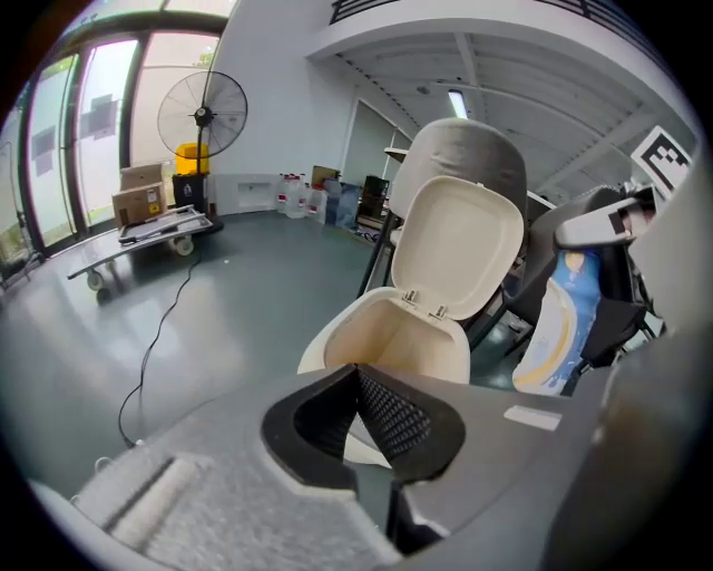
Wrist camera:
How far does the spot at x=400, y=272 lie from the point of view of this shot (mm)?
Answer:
326 mm, roughly.
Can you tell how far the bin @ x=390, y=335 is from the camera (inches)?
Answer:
The camera is 15.7 in from the bin @ x=390, y=335.
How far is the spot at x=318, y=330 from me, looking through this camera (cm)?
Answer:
The camera is 71.2 cm from the spot at x=318, y=330.
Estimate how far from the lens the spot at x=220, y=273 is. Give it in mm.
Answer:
I'd estimate 852 mm.
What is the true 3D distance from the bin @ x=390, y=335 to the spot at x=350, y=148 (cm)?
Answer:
roughly 373.2 cm
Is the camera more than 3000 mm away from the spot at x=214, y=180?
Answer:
No
